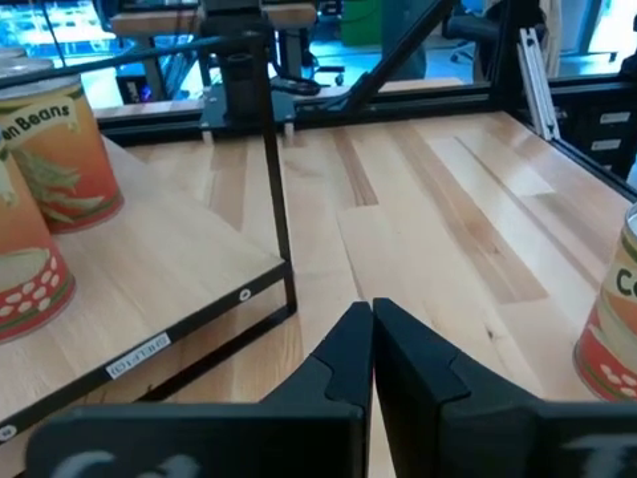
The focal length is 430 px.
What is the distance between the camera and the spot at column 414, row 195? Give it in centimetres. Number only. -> 42.5
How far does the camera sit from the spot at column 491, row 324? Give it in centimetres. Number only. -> 28.3
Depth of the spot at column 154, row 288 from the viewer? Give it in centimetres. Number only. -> 26.1
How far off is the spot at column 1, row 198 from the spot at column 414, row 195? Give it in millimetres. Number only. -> 330
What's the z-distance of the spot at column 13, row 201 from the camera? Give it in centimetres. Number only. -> 21.6
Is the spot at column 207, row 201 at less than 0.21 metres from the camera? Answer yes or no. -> no
